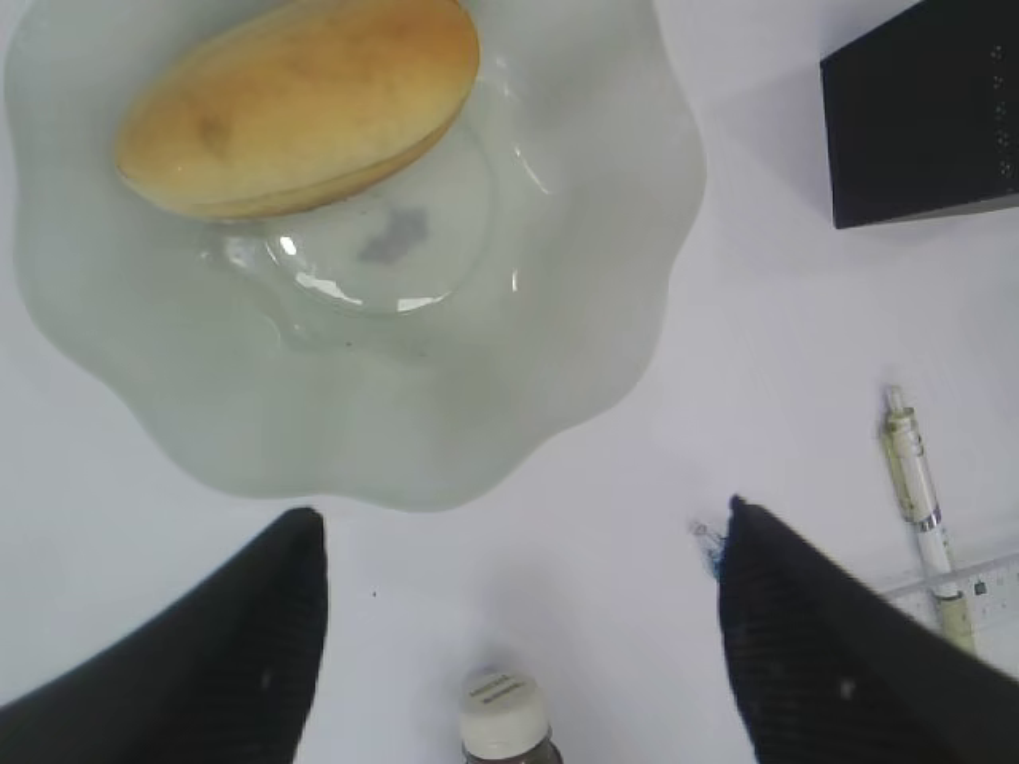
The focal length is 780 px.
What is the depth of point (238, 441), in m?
0.256
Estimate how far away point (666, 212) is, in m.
0.274
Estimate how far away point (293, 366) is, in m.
0.292
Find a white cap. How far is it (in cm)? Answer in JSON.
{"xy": [503, 717], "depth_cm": 27.7}
